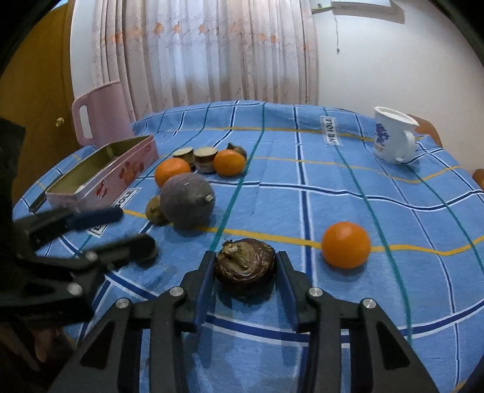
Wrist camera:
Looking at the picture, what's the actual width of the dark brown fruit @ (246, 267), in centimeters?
3.5
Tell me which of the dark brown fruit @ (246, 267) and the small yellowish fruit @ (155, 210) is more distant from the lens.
small yellowish fruit
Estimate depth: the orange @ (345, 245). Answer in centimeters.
11.2
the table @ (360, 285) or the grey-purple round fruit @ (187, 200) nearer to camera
table
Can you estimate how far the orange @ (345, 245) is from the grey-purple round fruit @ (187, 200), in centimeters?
12.4
